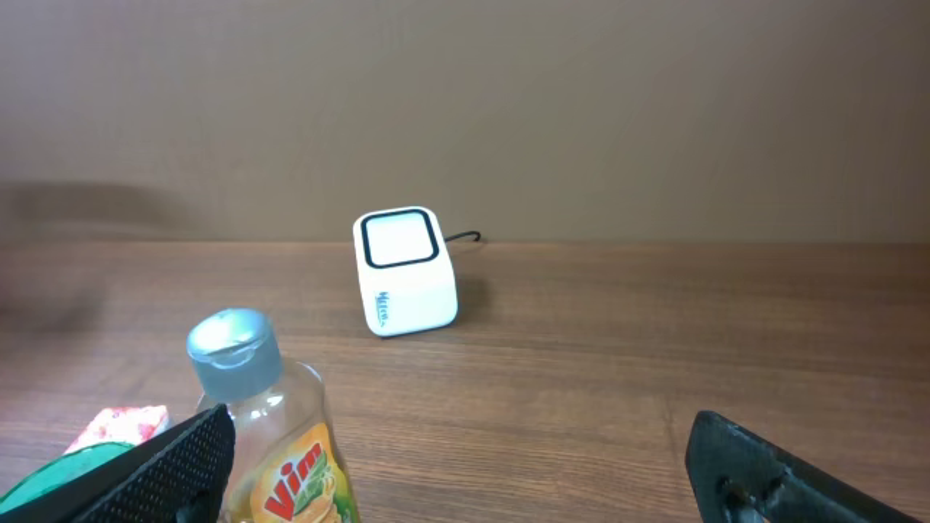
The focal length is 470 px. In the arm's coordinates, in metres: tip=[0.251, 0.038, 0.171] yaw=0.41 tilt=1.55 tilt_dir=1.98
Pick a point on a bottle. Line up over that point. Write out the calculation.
Bottle: at (288, 485)
Where the gripper would land: below the image
Error right in the image ≈ -0.076 m
Error up in the image ≈ 0.061 m
Image right, in the arm's axes = (cos(yaw), sin(yaw)) = (cos(0.41), sin(0.41)) = (0.917, 0.399)
Image up, in the arm's axes = (-sin(yaw), cos(yaw)) = (-0.399, 0.917)
Move = error right × image right + error up × image up = -0.076 × (0.917, 0.399) + 0.061 × (-0.399, 0.917) = (-0.094, 0.026) m
Goal = tip + move = (0.251, 0.038) + (-0.094, 0.026) = (0.157, 0.064) m
Length of the move = √((-0.094)² + 0.026²) = 0.098 m
Lined up before the move (within 0.02 m)? 0.098 ≥ 0.02, so no
